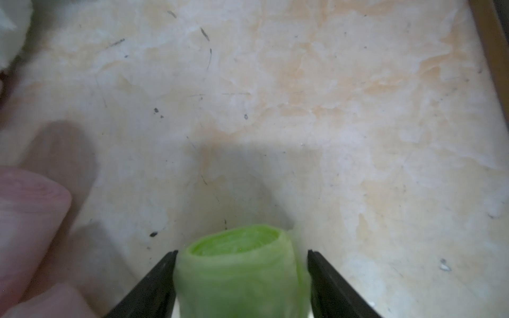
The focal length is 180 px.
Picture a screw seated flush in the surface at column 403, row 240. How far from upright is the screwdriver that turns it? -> About 0°.
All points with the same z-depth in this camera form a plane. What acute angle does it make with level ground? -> About 8°.
